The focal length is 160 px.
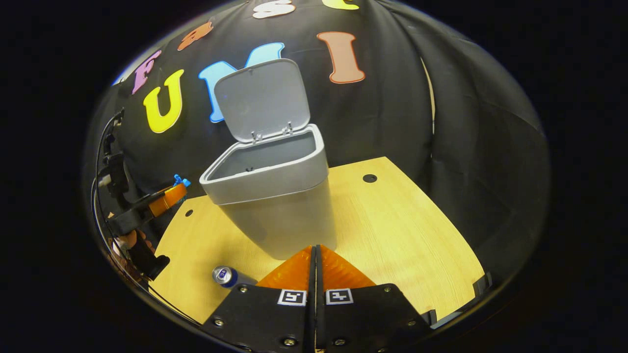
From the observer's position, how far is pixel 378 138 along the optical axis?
2.073 ft

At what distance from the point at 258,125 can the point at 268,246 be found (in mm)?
298

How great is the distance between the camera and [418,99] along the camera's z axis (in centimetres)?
42.9

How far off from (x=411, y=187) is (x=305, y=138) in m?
0.38

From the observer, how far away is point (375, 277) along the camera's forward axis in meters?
0.23

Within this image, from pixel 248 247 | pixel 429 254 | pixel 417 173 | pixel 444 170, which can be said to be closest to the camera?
pixel 429 254

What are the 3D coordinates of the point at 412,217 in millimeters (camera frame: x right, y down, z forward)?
(258, 109, 343)

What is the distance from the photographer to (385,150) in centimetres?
66.4

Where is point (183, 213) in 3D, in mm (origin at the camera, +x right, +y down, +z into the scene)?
(-670, 189, 571)

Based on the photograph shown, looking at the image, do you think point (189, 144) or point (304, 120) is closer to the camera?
point (304, 120)

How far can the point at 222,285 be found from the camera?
18.1 cm

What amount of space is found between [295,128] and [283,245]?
0.28 m

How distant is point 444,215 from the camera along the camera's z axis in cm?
30.7

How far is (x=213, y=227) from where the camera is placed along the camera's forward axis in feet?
1.54

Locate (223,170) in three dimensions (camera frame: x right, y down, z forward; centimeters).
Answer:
(-17.4, -2.2, 26.4)

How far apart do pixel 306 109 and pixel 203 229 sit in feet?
1.94

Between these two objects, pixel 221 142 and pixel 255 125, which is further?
pixel 221 142

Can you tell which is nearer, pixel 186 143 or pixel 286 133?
pixel 286 133

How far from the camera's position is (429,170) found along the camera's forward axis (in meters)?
0.56

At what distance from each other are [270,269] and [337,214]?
24.9 cm

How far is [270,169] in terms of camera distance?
0.18 metres

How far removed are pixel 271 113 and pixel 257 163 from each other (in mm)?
143

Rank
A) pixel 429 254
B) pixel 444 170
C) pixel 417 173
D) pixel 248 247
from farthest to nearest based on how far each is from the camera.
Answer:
pixel 417 173 → pixel 444 170 → pixel 248 247 → pixel 429 254
